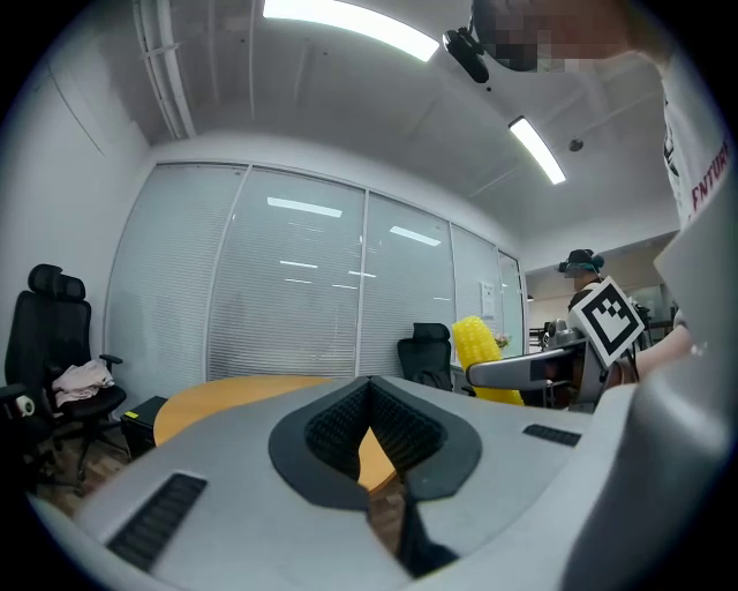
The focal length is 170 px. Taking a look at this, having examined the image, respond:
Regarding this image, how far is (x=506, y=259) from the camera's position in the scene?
8.440 ft

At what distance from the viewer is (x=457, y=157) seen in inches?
85.99

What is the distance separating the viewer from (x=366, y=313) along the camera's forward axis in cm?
136.0

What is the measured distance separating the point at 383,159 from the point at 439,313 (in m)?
1.863

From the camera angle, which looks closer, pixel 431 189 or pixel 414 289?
pixel 414 289

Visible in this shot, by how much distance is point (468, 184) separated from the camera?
94.46 inches

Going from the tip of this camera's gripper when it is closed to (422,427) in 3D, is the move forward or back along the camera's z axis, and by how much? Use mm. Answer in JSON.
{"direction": "back", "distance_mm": 43}

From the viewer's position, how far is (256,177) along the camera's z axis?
1180 mm

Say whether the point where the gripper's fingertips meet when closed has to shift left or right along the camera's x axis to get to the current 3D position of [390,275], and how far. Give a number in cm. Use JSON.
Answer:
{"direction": "right", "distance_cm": 18.5}

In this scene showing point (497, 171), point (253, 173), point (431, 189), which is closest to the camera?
point (253, 173)

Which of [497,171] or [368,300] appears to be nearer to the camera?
[368,300]

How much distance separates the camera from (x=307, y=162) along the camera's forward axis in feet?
4.543

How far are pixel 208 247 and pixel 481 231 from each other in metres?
3.232

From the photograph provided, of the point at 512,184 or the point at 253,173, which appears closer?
the point at 253,173

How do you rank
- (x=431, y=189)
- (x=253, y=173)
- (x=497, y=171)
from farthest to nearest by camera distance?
1. (x=497, y=171)
2. (x=431, y=189)
3. (x=253, y=173)

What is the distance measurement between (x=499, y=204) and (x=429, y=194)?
2117 millimetres

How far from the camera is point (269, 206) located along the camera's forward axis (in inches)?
47.16

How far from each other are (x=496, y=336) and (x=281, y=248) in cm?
180.2

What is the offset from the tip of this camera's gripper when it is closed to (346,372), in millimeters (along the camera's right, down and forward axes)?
(-171, 540, 1126)

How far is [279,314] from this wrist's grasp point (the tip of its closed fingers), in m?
1.197

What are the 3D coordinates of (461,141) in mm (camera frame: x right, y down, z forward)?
(1361, -2215, 1866)

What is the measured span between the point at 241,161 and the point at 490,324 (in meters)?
3.311

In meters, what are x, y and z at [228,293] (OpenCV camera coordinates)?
(-0.958, 0.002, 1.012)

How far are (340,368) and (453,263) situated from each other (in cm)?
162.4

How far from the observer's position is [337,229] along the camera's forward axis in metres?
1.389

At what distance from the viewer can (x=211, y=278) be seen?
968 mm

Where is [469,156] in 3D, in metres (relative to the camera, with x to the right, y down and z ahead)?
(1.581, -2.135, 2.062)
